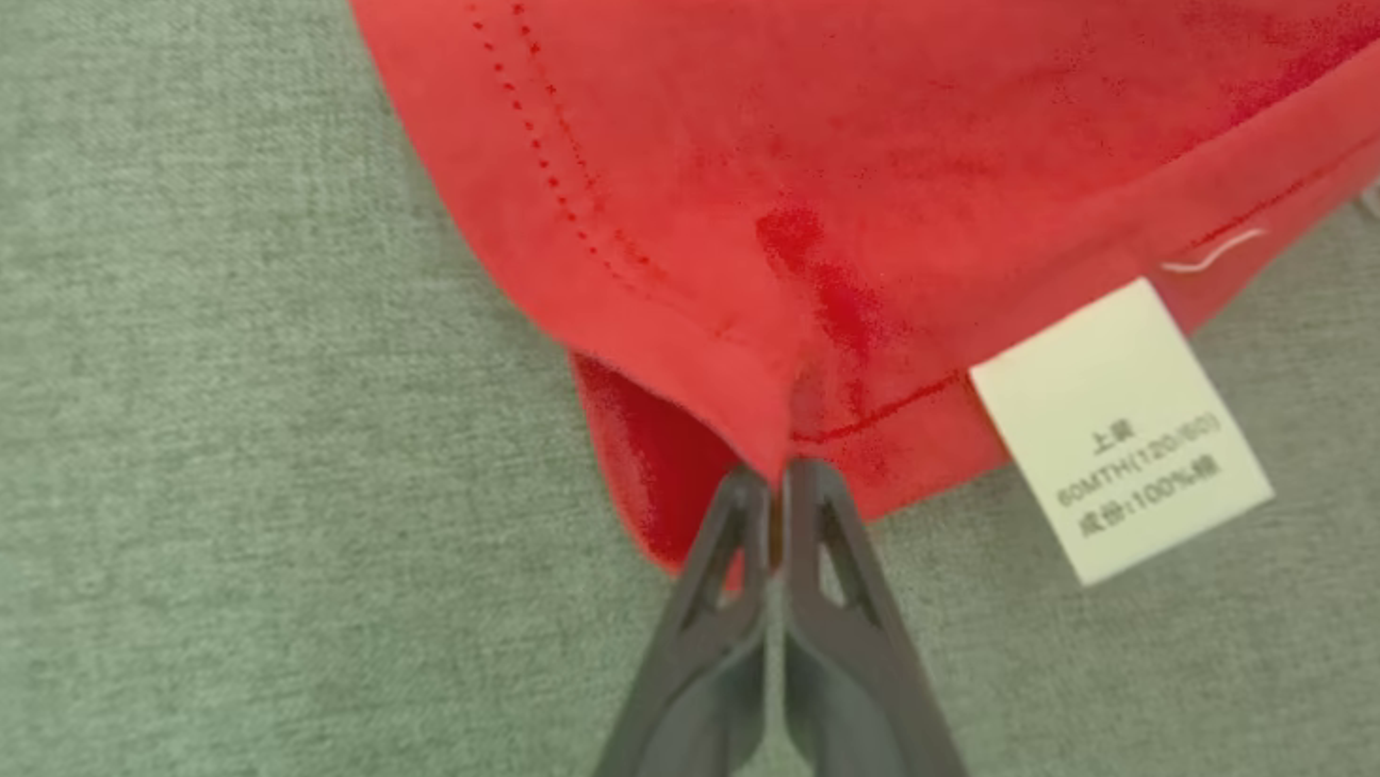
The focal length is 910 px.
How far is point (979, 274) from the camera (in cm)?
12.5
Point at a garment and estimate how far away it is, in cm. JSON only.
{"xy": [892, 40], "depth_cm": 12.4}
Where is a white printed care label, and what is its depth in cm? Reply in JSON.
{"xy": [1118, 430], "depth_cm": 11.7}
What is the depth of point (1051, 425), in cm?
12.1
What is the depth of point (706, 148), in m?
0.124
